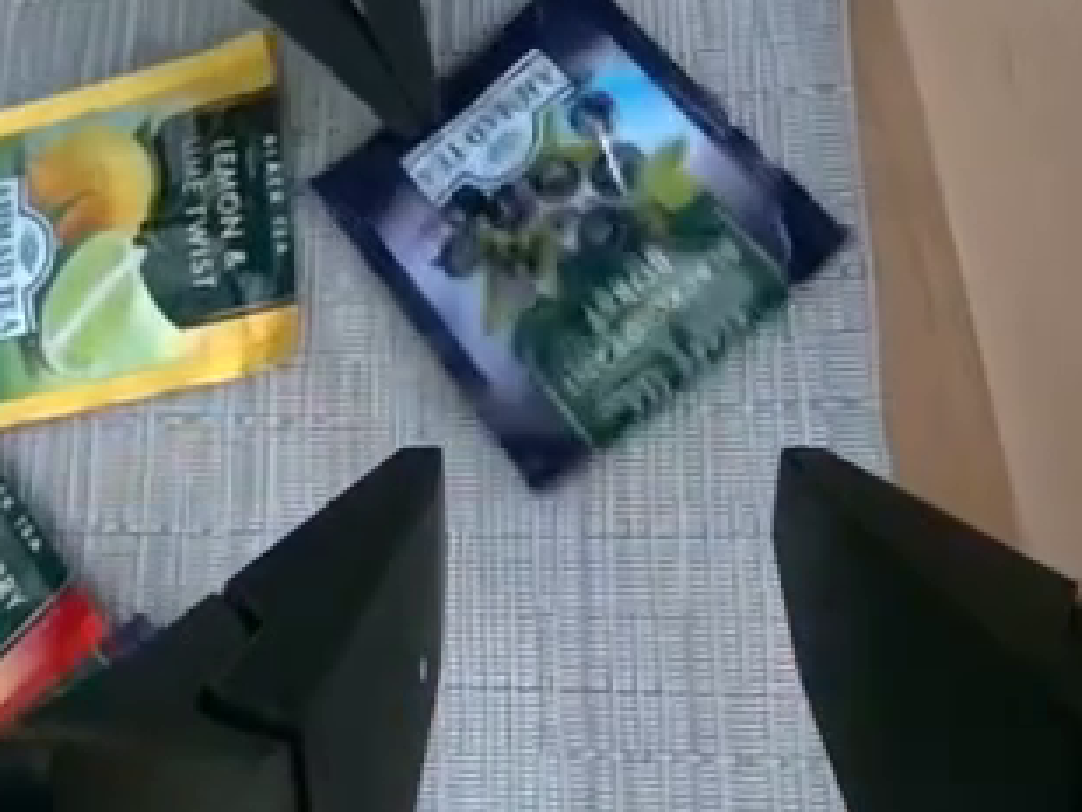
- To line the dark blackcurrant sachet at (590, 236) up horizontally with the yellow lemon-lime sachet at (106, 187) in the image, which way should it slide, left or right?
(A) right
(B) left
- B
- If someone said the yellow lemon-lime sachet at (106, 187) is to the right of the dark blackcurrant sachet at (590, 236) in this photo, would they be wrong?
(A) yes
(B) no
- A
